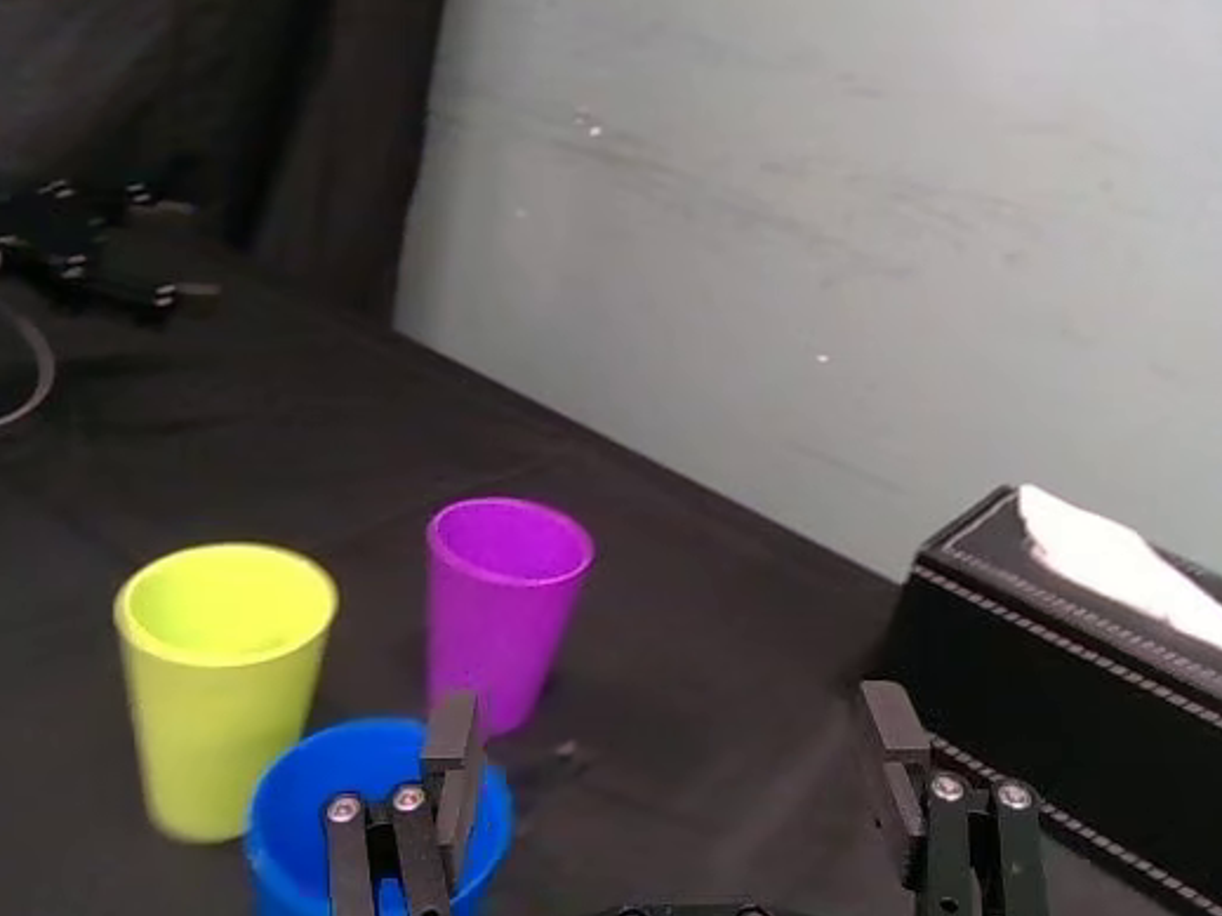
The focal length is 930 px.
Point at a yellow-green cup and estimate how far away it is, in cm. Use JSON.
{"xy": [227, 669], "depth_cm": 26.5}
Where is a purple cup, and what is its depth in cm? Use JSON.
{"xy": [502, 599], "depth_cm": 34.0}
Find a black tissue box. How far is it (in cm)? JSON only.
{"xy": [1117, 688], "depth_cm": 36.2}
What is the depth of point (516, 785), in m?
0.36
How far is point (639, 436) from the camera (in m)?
1.00
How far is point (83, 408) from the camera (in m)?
0.56
